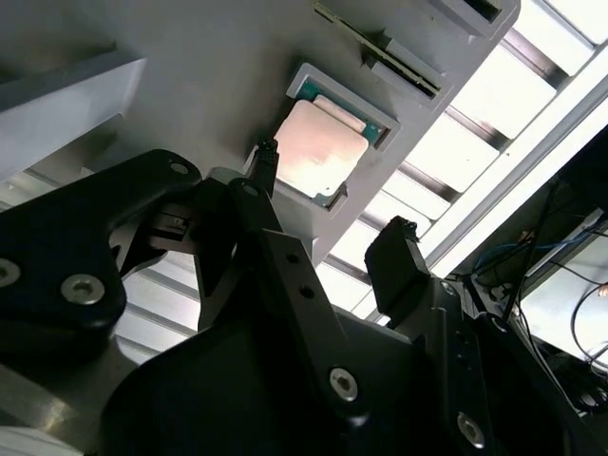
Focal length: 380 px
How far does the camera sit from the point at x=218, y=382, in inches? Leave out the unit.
2.4
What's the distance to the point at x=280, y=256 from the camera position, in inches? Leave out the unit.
3.4
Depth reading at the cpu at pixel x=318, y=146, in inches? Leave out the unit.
7.5
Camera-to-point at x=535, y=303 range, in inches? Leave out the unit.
48.0
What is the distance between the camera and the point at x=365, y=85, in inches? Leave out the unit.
7.4
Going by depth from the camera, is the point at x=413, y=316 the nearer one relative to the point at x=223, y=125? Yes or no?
Yes.
